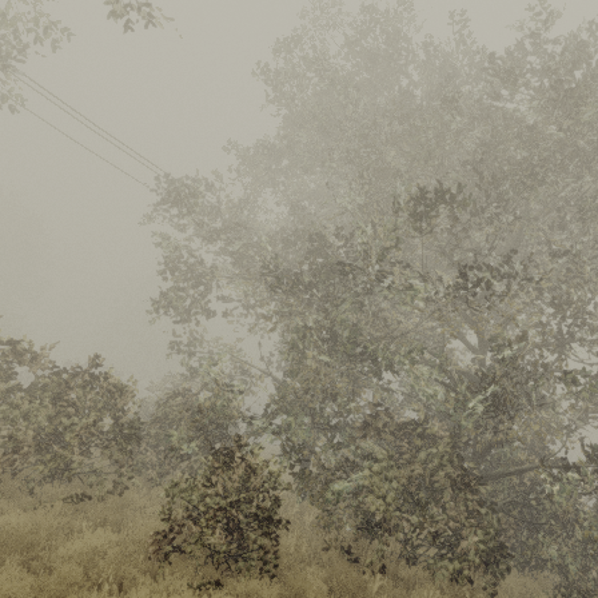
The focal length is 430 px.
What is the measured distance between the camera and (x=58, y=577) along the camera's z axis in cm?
560

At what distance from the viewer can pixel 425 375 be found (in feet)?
28.3

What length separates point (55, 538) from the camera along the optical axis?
7.54 meters

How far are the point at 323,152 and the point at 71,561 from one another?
1128 centimetres

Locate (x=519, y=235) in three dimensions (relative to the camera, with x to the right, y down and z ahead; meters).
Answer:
(5.60, -1.63, 10.39)

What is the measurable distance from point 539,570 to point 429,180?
34.9 ft

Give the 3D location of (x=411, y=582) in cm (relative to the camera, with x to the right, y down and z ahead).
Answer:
(234, 574, 900)

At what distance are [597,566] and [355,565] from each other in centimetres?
598

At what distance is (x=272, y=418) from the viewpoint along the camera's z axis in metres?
10.9

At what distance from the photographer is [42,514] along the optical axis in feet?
24.0

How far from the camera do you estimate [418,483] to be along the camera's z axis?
31.3 feet

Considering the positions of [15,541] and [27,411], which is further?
[27,411]

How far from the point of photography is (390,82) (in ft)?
42.3

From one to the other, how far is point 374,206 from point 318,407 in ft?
17.2

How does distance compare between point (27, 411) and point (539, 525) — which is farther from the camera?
point (539, 525)

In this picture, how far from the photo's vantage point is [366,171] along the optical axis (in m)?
10.3

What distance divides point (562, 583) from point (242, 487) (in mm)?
8556

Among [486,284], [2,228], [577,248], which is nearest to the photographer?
[486,284]

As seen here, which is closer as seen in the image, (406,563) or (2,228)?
(406,563)

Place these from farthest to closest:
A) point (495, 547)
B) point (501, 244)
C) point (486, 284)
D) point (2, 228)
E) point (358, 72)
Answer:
point (2, 228), point (358, 72), point (501, 244), point (495, 547), point (486, 284)
